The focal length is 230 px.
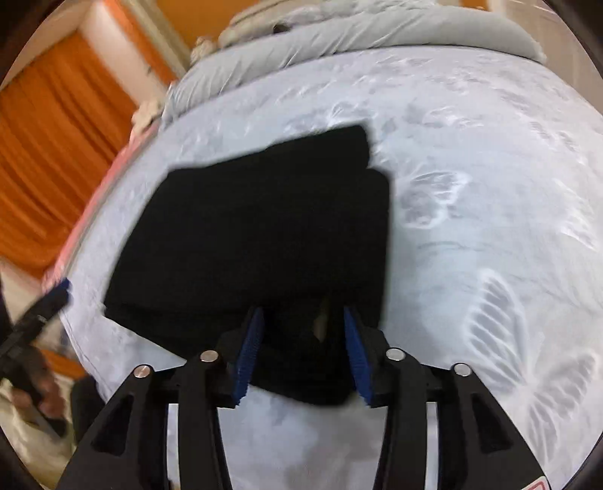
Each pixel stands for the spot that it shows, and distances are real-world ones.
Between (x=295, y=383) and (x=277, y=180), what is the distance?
17.8 cm

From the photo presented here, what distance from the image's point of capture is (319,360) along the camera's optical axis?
124 millimetres

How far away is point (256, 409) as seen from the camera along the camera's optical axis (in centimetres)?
13.9

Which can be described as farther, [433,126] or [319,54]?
[319,54]

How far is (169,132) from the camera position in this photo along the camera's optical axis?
2.736 ft

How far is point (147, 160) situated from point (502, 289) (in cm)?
100.9

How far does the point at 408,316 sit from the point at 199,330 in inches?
5.83

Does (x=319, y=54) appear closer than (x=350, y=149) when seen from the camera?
No

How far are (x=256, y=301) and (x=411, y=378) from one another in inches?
4.32

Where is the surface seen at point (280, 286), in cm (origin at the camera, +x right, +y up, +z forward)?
(-1.5, -2.1, 15.3)

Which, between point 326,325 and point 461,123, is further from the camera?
point 461,123

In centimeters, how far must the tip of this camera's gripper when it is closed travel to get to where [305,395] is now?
5.3

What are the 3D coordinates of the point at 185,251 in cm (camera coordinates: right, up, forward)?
(-10.8, 0.2, 19.7)

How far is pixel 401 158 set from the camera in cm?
20.9

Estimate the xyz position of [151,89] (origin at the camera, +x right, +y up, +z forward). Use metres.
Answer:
(-1.438, 1.562, 1.457)

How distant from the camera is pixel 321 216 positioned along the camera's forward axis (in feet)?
0.574

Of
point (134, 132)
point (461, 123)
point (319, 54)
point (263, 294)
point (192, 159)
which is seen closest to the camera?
point (263, 294)

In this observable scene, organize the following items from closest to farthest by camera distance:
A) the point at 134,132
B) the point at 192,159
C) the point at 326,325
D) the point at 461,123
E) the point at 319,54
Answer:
the point at 326,325
the point at 461,123
the point at 192,159
the point at 319,54
the point at 134,132

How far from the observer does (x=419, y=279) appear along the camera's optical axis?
145 mm

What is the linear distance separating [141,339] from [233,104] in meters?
0.664

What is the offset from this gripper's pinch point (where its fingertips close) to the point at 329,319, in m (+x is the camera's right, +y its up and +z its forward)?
(0.014, -0.001, 0.002)

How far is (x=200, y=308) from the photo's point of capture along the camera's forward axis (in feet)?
0.527

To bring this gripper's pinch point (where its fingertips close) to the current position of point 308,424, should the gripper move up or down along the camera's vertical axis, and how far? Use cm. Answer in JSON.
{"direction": "down", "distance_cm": 7.3}

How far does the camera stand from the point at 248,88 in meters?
0.657

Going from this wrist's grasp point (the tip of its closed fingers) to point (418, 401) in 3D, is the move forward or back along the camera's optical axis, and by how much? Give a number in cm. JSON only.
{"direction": "back", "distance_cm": 7.7}

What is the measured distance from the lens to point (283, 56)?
65.0 cm

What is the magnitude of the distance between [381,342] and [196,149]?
1.822 feet
